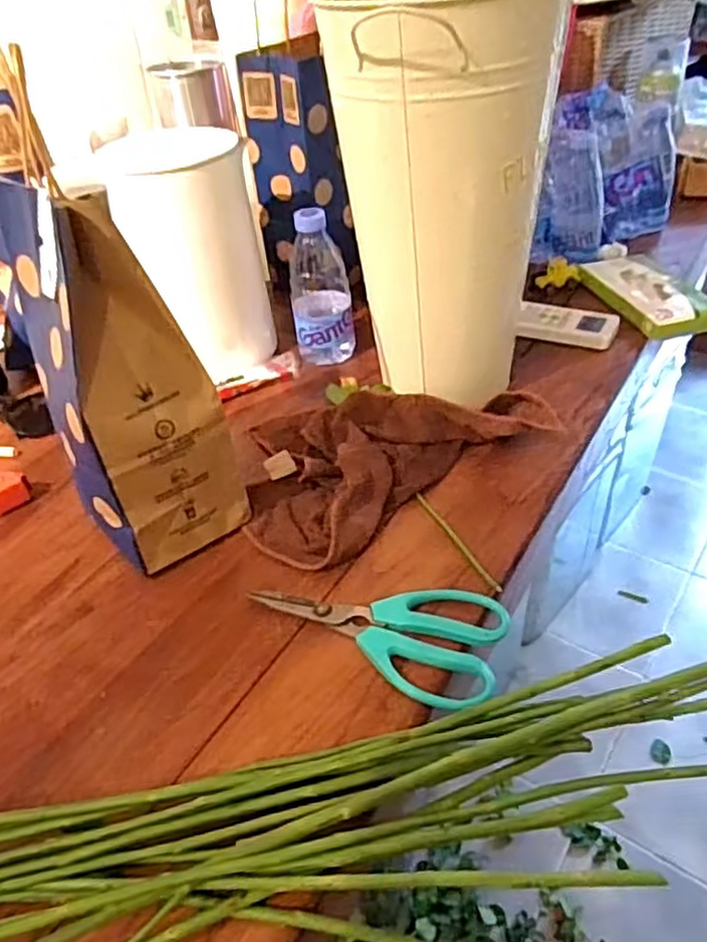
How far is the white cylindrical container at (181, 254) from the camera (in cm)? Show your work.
Opposite edges: (170, 128), (217, 384)
Real span across the view ~ 27.4 cm
Span in the image = sqrt((217 - 170)**2 + (384 - 128)**2) = 260 px
Focal length ~ 700 px
Depth = focal length * real span / span in the image = 700 * 27.4 / 260 = 73.8 cm
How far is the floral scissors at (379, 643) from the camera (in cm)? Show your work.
Opposite edges: (257, 602), (500, 602)
Real span across the view ~ 16.9 cm
Span in the image = 500 - 257 = 243 px
Depth = focal length * real span / span in the image = 700 * 16.9 / 243 = 48.7 cm
